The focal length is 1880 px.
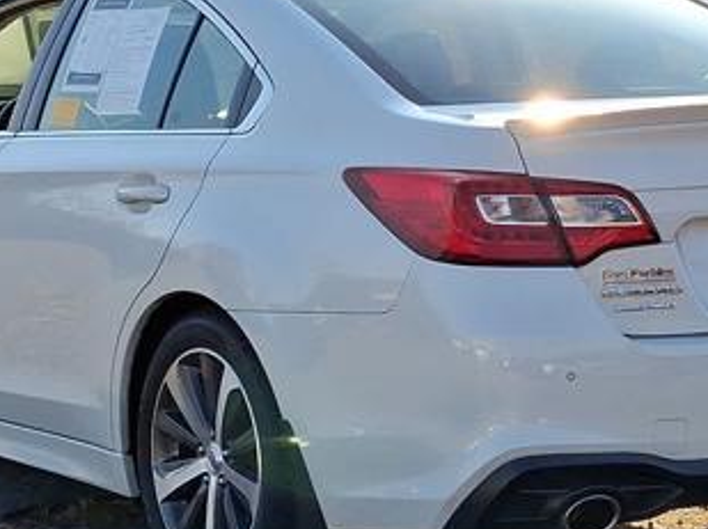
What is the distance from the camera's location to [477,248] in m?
3.98

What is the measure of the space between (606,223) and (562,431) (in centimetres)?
45

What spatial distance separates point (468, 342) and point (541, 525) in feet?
1.45

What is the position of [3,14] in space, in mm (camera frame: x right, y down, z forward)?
(-1087, -774, 5874)

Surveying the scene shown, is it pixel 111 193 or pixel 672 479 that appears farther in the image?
pixel 111 193

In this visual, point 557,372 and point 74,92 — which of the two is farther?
point 74,92

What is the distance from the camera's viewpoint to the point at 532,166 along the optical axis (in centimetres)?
401

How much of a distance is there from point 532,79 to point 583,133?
0.67 meters

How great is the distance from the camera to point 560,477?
3.98 metres

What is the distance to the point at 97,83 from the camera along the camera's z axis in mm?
5218

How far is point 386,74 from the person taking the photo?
4.46 metres

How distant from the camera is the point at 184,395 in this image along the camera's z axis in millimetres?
4669

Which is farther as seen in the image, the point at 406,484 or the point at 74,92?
the point at 74,92

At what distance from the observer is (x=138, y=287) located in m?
4.70

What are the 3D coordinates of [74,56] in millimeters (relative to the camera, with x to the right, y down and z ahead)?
(-791, -590, 5354)

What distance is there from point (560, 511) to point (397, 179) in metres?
0.80

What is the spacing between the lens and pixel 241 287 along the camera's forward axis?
14.3 feet

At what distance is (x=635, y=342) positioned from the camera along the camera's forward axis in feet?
13.1

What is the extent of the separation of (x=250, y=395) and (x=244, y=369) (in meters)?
0.06

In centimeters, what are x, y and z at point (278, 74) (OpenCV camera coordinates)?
(-18, -46, 457)

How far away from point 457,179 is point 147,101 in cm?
127
